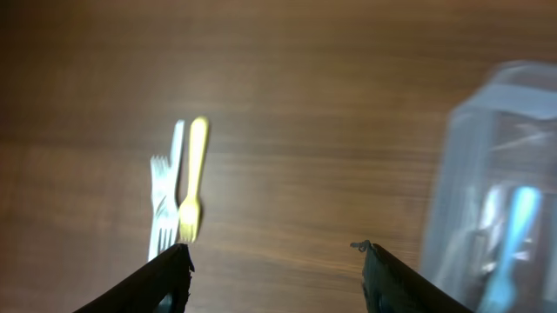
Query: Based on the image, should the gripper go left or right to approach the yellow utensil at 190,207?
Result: left
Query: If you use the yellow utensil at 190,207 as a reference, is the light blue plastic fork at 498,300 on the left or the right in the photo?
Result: right
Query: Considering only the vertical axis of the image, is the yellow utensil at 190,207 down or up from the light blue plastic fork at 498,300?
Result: up
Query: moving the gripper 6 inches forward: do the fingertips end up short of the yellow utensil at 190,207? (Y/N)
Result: Y
